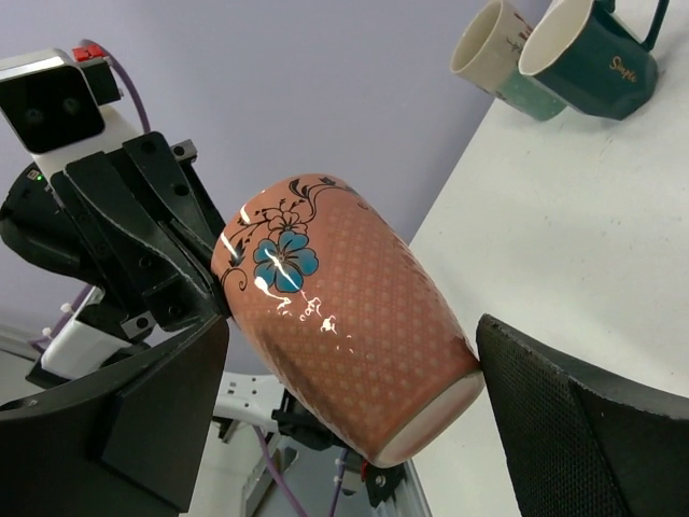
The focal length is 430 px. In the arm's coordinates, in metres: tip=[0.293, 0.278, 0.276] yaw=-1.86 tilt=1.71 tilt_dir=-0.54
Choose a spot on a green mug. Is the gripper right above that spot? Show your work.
Green mug: pixel (592, 59)
Spot straight below the gripper: (349, 316)
Error right in the image: about 0.145 m
Error up in the image: about 0.300 m
Image right, in the arm's axes = (cos(yaw), sin(yaw)) = (cos(-1.86), sin(-1.86)) = (-0.285, -0.958)
Image up, in the arm's axes = (-sin(yaw), cos(yaw)) = (0.958, -0.285)
Move = error right * image right + error up * image up = 0.145 * (-0.285, -0.958) + 0.300 * (0.958, -0.285) = (0.246, -0.224) m
Target = tip + move = (0.293, 0.278) + (0.246, -0.224) = (0.539, 0.054) m
Distance to move = sqrt(0.246^2 + (-0.224)^2) = 0.333 m
Lined up (within 0.02 m)? 0.333 >= 0.02, so no
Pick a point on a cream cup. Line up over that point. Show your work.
Cream cup: pixel (495, 44)
Spot straight below the gripper: (349, 316)
Error right in the image: about 0.116 m
Error up in the image: about 0.410 m
Image right, in the arm's axes = (cos(yaw), sin(yaw)) = (cos(-1.86), sin(-1.86)) = (-0.285, -0.958)
Image up, in the arm's axes = (-sin(yaw), cos(yaw)) = (0.958, -0.285)
Move = error right * image right + error up * image up = 0.116 * (-0.285, -0.958) + 0.410 * (0.958, -0.285) = (0.360, -0.228) m
Target = tip + move = (0.293, 0.278) + (0.360, -0.228) = (0.653, 0.050) m
Distance to move = sqrt(0.360^2 + (-0.228)^2) = 0.426 m
Lined up before moving (within 0.02 m)? 0.426 >= 0.02, so no
